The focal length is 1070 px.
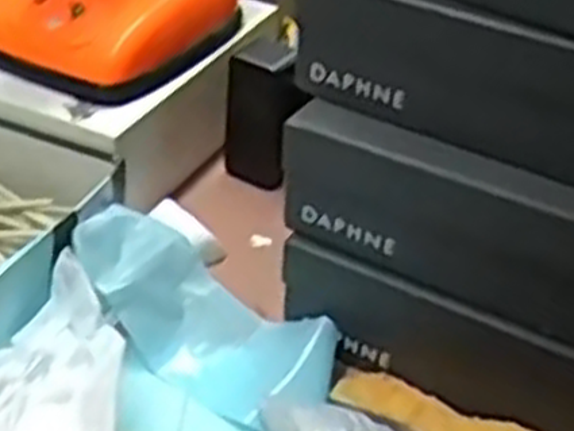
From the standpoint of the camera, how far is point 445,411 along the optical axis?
766 millimetres

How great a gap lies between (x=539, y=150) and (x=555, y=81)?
0.175 feet

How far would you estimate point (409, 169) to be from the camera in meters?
0.71

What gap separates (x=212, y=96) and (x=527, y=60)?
360 mm

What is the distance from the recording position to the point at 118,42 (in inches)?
34.65

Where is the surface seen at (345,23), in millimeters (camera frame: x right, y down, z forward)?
(39, -130, 722)

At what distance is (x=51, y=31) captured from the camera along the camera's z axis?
892 mm

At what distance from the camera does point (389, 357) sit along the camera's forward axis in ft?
2.60

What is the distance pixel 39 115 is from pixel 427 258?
1.117 ft

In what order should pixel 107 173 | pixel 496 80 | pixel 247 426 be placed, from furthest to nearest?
pixel 107 173 → pixel 247 426 → pixel 496 80

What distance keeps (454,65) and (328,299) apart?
8.07 inches

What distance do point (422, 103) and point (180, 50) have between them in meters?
0.29

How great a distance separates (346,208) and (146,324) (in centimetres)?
17.7

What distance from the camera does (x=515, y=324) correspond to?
72.5 cm

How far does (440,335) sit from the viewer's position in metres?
0.76

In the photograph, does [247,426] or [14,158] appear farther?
[14,158]

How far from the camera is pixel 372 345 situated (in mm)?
792

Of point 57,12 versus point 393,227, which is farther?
point 57,12

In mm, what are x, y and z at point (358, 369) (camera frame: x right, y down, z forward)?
(51, 113, 802)

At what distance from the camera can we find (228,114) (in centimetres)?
96.3

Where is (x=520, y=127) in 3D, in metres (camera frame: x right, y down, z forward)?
(0.147, -0.056, 0.695)

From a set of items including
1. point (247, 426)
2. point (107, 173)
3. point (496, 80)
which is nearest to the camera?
point (496, 80)

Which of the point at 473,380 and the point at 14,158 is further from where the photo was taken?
the point at 14,158
